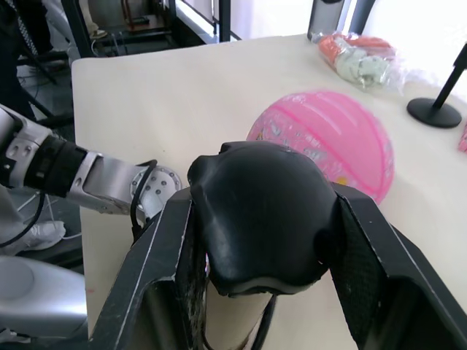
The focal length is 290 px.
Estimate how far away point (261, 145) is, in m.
0.09
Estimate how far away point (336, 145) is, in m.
0.28
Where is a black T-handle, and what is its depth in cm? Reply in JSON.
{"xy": [260, 219], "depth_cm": 6.9}
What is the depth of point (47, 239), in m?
1.10
